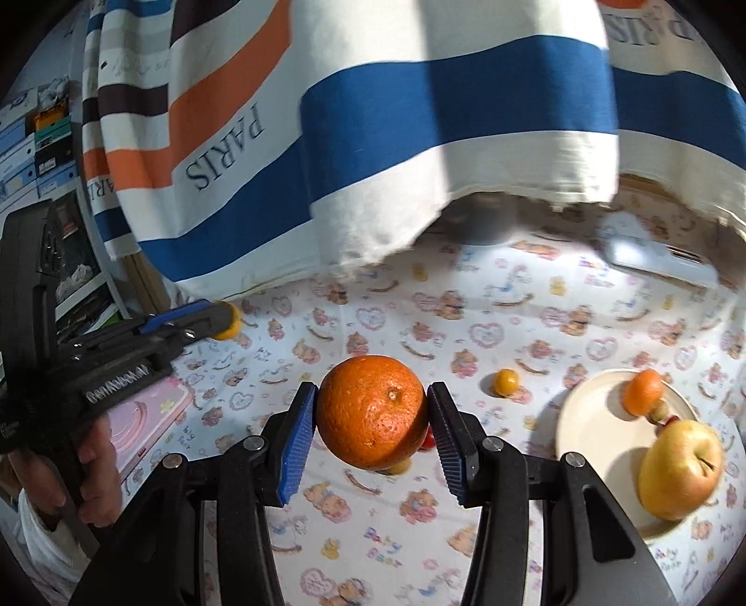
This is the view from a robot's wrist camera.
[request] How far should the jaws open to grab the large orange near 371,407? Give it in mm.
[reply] 44 mm
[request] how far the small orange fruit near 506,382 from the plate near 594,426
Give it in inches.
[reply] 4 in
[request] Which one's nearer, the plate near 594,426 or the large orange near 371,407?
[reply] The large orange
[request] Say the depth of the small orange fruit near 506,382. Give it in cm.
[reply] 26 cm
